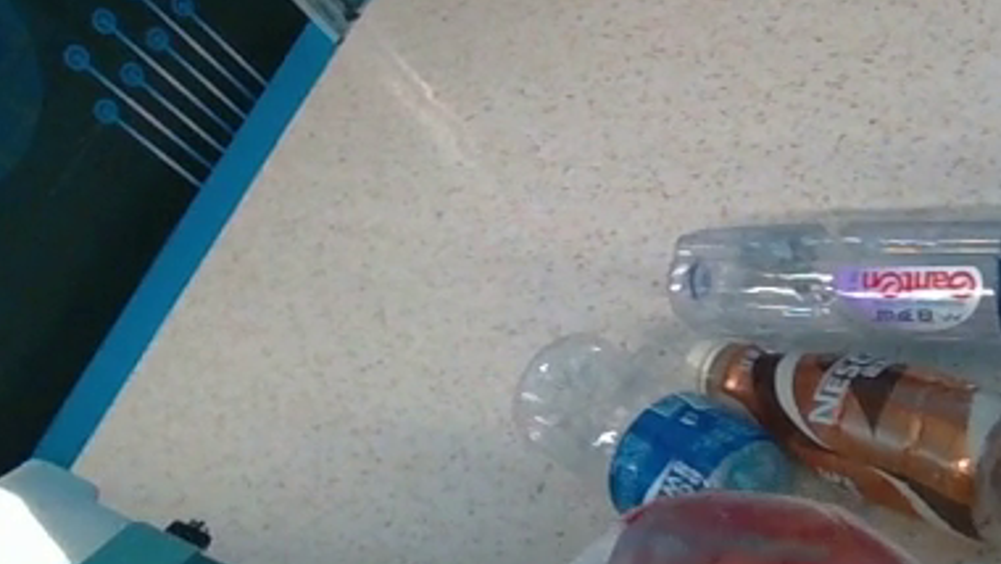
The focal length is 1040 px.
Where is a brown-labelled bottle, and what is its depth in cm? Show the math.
Location: (944, 451)
Endpoints: (847, 485), (890, 360)
Size in pixels = √((890 - 847)² + (485 - 360)²) = 132 px
Actual size ≈ 5.1 cm
Distance = focal length × actual size / size in pixels = 1040 × 5.1 / 132 = 40.2 cm
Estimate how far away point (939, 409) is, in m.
0.373
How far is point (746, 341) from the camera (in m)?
0.474
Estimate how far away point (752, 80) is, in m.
0.608
